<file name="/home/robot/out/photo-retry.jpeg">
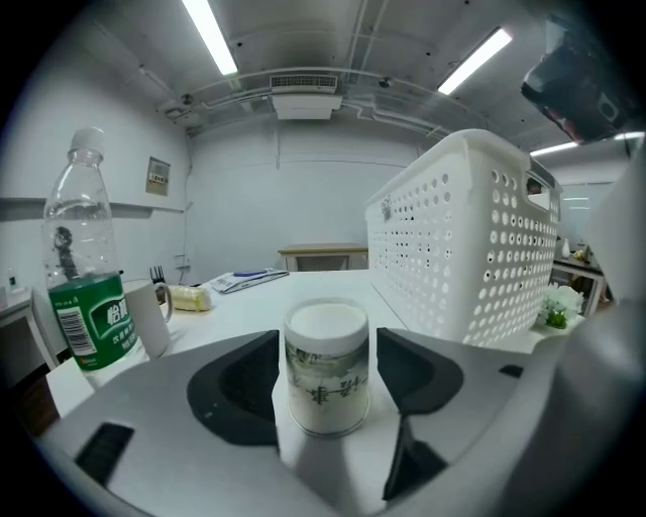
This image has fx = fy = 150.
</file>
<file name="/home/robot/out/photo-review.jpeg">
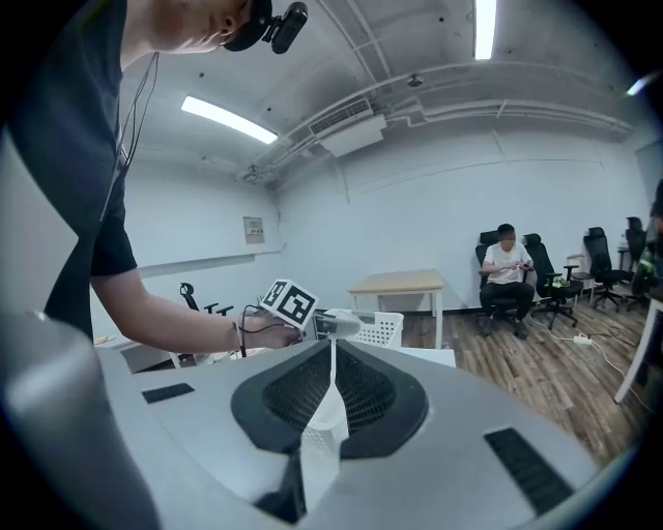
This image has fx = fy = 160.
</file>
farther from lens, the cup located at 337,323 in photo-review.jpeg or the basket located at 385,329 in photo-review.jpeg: the basket
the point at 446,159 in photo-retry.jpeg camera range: 0.3 feet
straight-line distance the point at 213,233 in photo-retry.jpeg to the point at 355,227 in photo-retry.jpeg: 8.2 feet
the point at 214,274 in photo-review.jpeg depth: 7.7 feet
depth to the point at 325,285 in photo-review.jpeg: 10.3 feet
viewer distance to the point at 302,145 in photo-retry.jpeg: 7.3 feet
